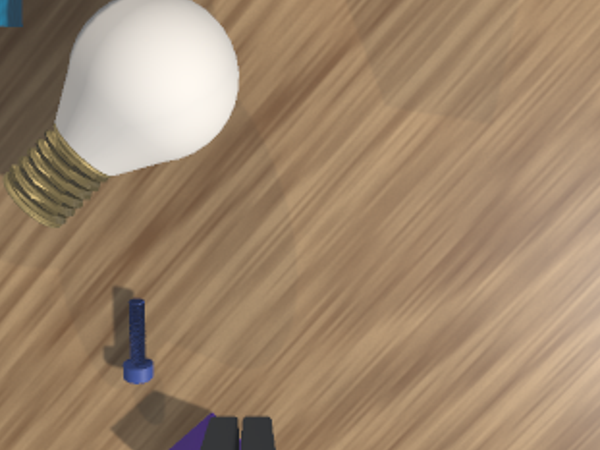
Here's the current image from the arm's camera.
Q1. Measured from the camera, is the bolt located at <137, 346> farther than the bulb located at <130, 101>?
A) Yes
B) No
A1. A

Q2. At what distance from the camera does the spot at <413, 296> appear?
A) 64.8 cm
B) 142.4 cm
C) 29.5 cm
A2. C

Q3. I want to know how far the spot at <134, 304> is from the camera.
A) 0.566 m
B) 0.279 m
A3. B

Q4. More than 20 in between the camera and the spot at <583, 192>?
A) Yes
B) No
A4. B

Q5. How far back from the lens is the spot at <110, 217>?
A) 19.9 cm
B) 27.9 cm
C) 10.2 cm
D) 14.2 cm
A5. B

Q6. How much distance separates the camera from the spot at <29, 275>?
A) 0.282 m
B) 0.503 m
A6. A

